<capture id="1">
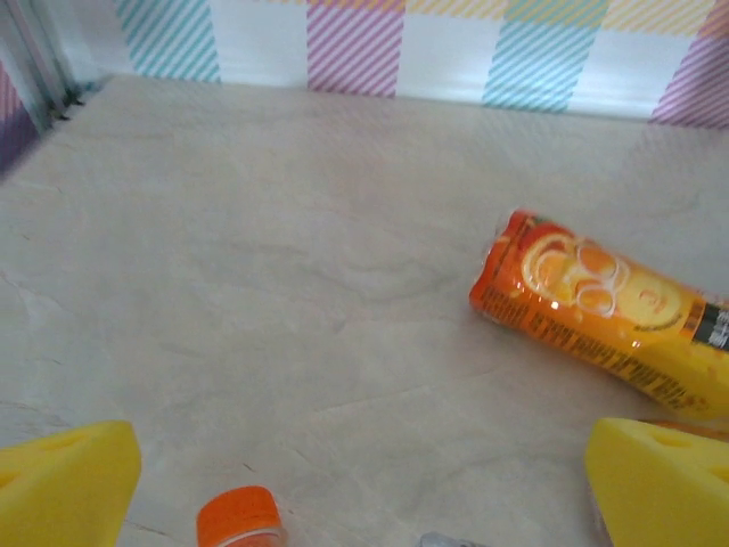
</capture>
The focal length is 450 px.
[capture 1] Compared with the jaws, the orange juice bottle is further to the right in the image.
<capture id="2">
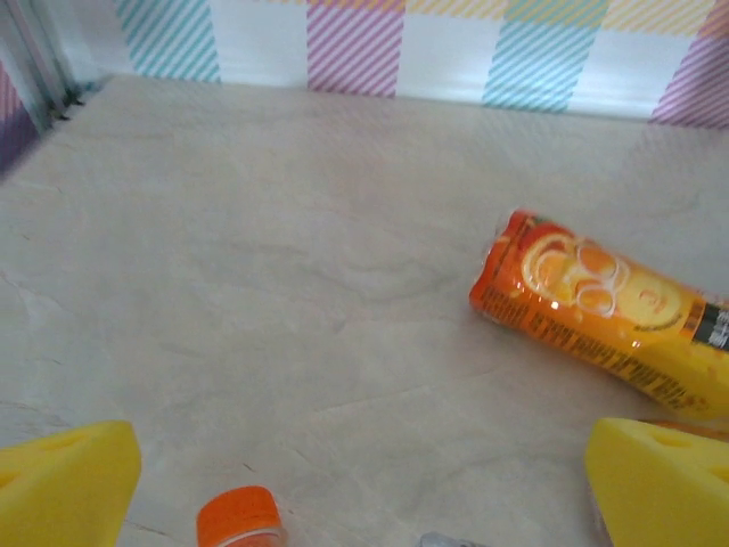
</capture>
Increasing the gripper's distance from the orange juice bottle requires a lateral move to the left.
